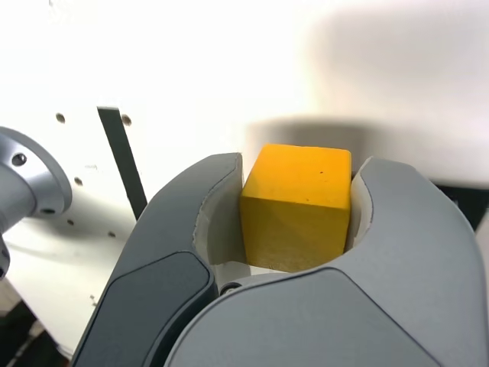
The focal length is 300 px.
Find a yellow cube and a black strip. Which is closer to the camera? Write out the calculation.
Yellow cube: pixel (299, 206), depth ≈ 10.1 cm
Black strip: pixel (122, 157), depth ≈ 25.8 cm
Depths: 10.1 < 25.8
Answer: yellow cube
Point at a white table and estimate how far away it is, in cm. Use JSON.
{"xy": [191, 69], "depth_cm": 19.8}
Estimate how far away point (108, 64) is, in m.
0.211
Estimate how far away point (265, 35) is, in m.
0.175
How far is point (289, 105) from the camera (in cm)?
19.5
